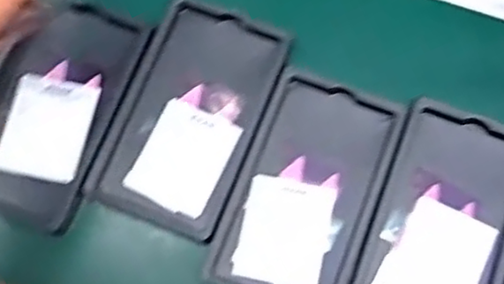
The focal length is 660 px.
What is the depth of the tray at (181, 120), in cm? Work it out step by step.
Endpoints: (234, 14), (145, 220)
Physical size: about 15.9 cm
Apparent size = sqrt((234 - 145)^2 + (220 - 14)^2) = 224 px
Distance = focal length * physical size / apparent size = 660 * 15.9 / 224 = 46.8 cm
